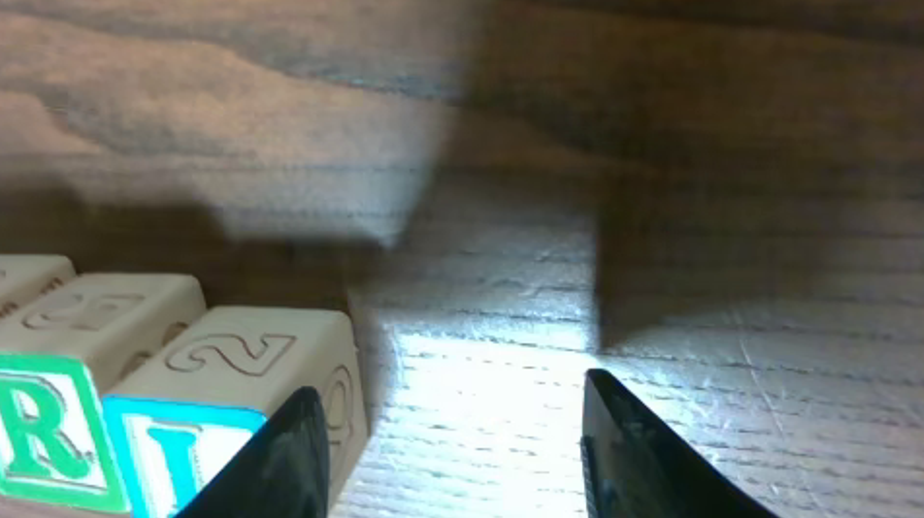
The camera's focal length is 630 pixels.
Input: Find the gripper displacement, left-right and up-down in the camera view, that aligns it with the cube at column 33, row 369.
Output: Left 6.2cm; up 0.7cm
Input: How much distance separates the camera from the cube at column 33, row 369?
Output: ~9.7cm
